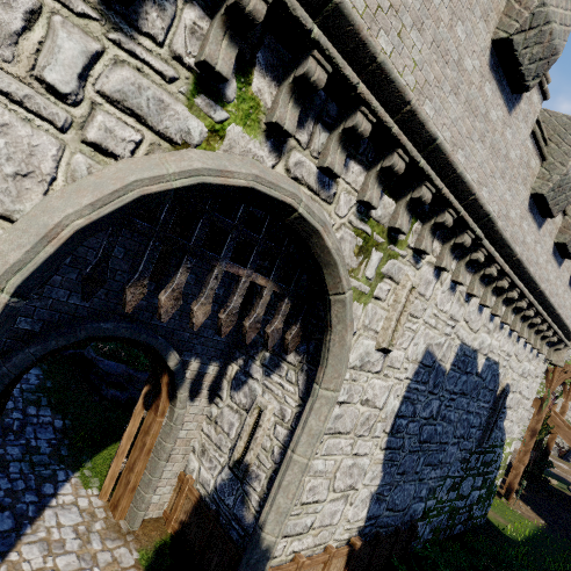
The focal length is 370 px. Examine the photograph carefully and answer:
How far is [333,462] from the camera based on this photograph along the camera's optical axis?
7126mm

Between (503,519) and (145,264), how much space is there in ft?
67.4

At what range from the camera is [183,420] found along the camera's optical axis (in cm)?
770

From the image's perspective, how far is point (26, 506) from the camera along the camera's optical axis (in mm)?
6580

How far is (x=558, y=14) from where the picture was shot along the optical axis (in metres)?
6.17

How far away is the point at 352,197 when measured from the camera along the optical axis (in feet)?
18.2

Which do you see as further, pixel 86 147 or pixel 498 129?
pixel 498 129

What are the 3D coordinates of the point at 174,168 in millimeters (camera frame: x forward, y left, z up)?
(3412, 1059, 1106)

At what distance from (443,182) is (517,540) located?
54.5 ft

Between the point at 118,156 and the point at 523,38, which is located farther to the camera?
the point at 523,38

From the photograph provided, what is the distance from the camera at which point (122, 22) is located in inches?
118

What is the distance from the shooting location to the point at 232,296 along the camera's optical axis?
17.7 feet

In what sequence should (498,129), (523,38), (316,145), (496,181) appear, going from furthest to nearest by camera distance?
(496,181) > (498,129) > (523,38) > (316,145)

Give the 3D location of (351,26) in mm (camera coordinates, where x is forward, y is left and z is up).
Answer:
(4022, -692, 2806)

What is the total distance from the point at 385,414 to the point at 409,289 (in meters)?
2.80

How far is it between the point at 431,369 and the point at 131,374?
30.2 feet

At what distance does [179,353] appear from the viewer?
721 cm

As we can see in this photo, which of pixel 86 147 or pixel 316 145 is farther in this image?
pixel 316 145

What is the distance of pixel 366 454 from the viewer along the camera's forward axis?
7896mm

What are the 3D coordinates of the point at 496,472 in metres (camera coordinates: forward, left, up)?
(15.53, -8.18, -7.34)

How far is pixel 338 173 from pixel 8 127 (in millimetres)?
3625

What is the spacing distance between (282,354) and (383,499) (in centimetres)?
485

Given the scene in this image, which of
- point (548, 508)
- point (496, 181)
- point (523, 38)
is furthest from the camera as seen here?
point (548, 508)
